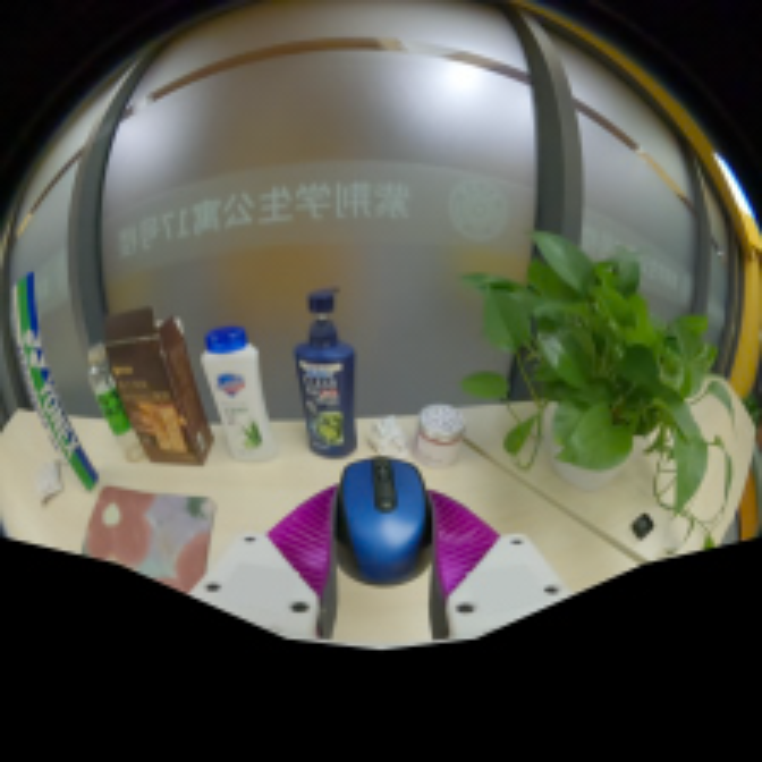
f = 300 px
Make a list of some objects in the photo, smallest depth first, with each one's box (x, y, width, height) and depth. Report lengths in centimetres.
- brown box: [105, 306, 109, 160], 30.3 cm
- white bottle with blue cap: [201, 327, 75, 132], 33.5 cm
- blue pump bottle: [296, 289, 61, 170], 35.8 cm
- small white jar: [415, 405, 51, 61], 40.0 cm
- crumpled white tissue: [367, 415, 41, 44], 44.6 cm

